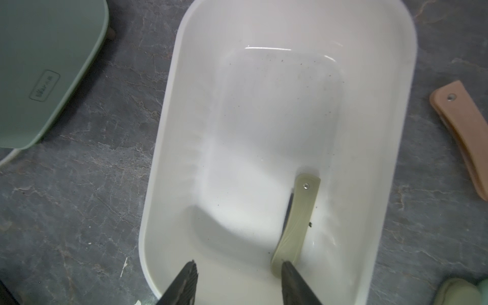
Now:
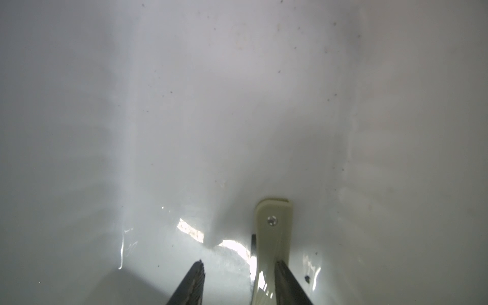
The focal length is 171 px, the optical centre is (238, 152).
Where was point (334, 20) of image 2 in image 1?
[329, 74]
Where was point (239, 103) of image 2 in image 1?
[275, 113]
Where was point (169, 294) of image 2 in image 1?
[222, 224]
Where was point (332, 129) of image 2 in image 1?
[327, 130]
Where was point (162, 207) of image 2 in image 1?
[225, 169]
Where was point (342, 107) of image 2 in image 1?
[334, 119]
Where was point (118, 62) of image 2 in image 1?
[214, 90]
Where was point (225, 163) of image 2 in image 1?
[264, 146]
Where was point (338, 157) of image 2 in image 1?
[331, 147]
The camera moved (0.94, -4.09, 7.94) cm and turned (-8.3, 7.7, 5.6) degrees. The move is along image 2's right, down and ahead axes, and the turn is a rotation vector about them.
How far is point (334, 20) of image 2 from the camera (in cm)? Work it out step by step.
Same point in image 1: (329, 74)
Lens distortion: small, but non-square pixels can throw off triangulation
Estimated depth ≈ 9.1 cm
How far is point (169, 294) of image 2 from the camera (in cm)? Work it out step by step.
Same point in image 1: (222, 224)
Lens distortion: small, but non-square pixels can throw off triangulation
Estimated depth ≈ 11.7 cm
